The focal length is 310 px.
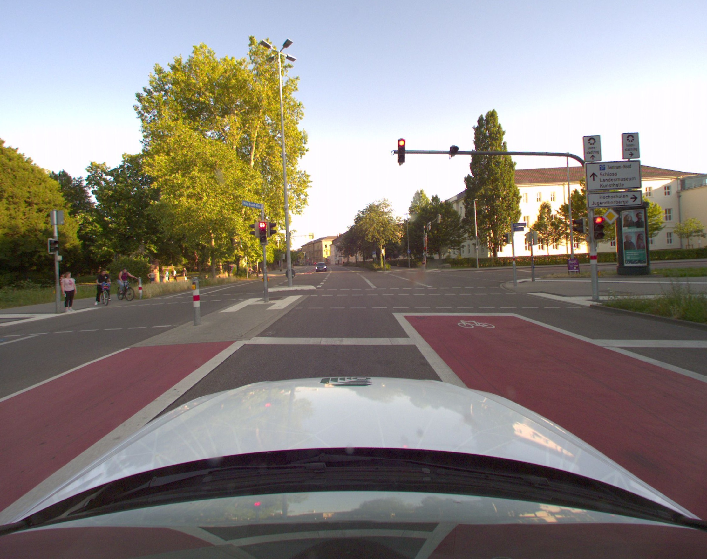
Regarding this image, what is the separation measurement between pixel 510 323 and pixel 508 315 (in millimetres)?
1132

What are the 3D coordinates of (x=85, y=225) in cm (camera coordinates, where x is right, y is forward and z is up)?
(-3681, 4039, 728)

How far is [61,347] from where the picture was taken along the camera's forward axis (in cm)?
641

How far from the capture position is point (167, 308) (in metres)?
12.0

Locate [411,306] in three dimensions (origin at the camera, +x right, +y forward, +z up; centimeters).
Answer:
(188, 1040, -85)

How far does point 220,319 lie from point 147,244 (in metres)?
45.0

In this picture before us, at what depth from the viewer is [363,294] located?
14434 mm

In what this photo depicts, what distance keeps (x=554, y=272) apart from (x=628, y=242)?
7281 millimetres

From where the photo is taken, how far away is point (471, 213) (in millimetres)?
43721

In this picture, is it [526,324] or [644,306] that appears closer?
[526,324]

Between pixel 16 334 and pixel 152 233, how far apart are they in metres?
42.9

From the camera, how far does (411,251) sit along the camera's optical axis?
4939 cm

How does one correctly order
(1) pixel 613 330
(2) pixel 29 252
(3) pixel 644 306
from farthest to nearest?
1. (2) pixel 29 252
2. (3) pixel 644 306
3. (1) pixel 613 330

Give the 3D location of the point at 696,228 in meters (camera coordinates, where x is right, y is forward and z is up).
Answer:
(47.02, 44.01, 7.05)

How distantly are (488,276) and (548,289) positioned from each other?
11.0 metres

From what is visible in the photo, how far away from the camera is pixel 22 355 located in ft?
19.5

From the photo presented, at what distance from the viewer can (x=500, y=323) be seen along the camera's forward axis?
7522 mm

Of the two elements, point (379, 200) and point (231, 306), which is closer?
point (231, 306)

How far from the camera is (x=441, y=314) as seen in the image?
8850 millimetres

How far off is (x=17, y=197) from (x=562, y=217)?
63.7 meters

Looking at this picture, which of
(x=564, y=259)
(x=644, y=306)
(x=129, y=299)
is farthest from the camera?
(x=564, y=259)

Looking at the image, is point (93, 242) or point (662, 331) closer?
point (662, 331)

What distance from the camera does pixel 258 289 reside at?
20.1 meters
